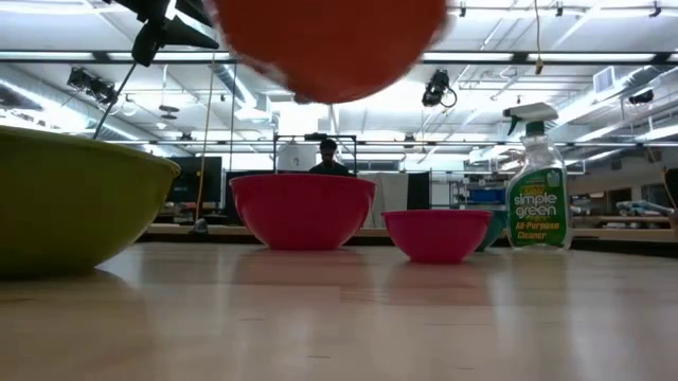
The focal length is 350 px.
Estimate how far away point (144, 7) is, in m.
0.45
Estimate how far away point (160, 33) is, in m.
0.49
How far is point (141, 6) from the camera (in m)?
0.45
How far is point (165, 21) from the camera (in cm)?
49.7
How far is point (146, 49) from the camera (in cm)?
49.7
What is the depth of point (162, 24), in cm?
49.2
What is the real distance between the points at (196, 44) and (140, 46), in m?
0.07
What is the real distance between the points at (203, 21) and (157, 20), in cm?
7.0
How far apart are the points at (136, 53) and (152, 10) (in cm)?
6.5
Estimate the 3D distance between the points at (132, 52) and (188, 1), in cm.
12.5
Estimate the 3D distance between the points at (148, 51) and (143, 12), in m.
0.06
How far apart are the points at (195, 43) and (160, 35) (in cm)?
4.6
